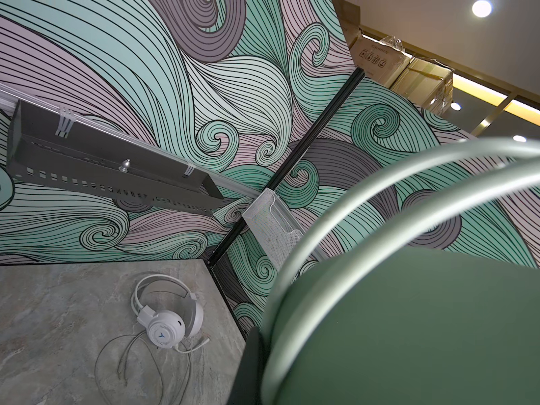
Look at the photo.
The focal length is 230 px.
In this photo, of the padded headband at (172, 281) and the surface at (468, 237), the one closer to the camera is the surface at (468, 237).
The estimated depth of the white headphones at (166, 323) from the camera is 58.2 cm.
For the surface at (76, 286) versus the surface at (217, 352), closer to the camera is the surface at (76, 286).
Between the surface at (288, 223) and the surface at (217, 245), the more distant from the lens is the surface at (217, 245).
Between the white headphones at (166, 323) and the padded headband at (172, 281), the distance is 18.5 cm.
